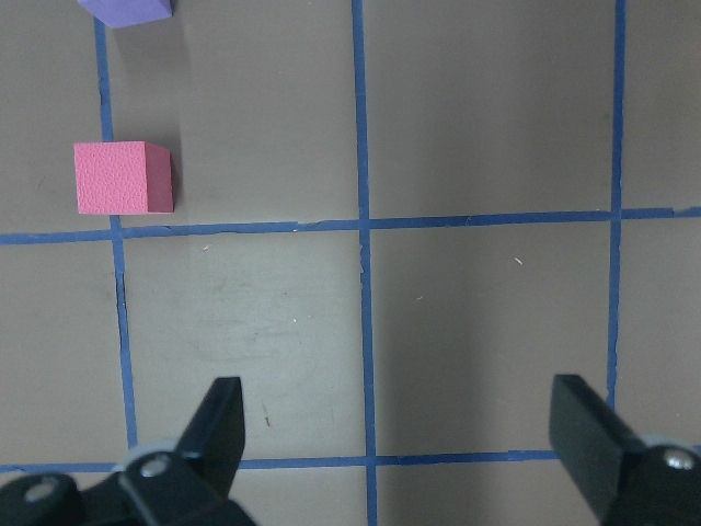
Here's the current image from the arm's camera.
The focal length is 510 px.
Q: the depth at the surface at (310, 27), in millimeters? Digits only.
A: 470
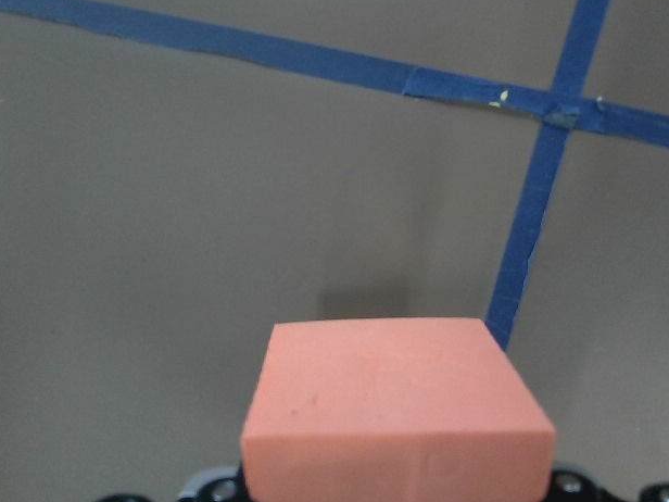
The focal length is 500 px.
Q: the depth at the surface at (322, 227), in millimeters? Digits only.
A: 172
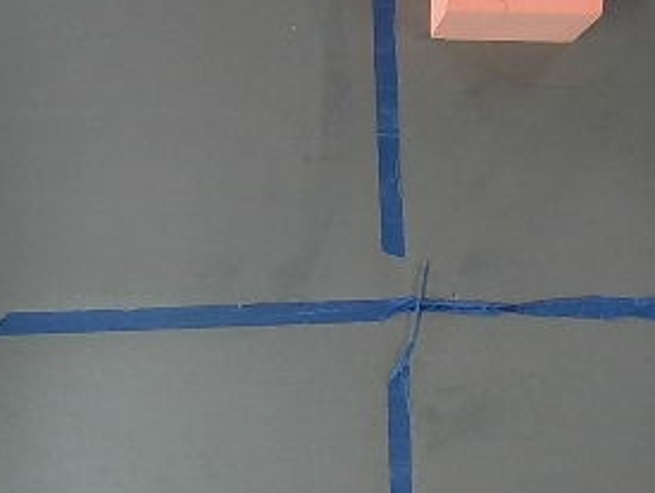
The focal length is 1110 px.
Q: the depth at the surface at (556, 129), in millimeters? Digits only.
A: 486
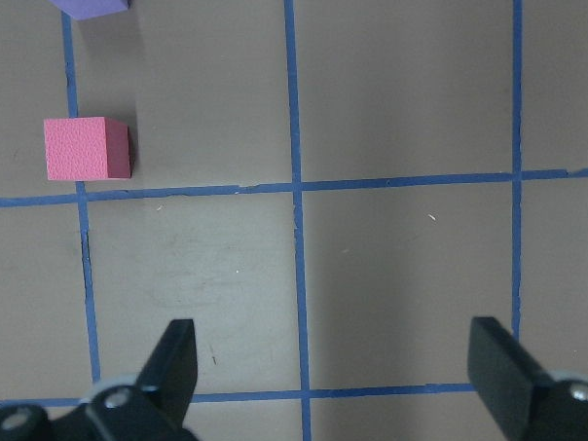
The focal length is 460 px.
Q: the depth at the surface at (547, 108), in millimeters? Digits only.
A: 482
